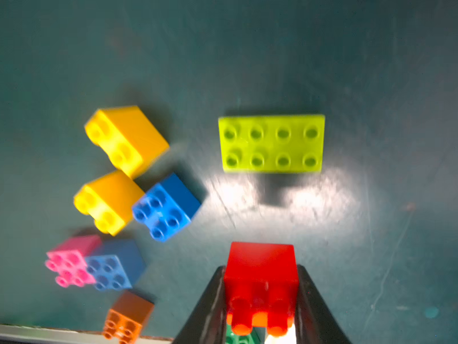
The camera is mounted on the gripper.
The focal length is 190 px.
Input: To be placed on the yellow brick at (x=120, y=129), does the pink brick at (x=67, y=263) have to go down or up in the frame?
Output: Up
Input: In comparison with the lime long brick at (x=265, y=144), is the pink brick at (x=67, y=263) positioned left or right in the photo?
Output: Left
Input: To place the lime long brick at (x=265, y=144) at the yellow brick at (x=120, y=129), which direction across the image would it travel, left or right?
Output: Left
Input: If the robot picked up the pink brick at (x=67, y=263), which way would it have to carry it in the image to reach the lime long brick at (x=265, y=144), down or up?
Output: Up
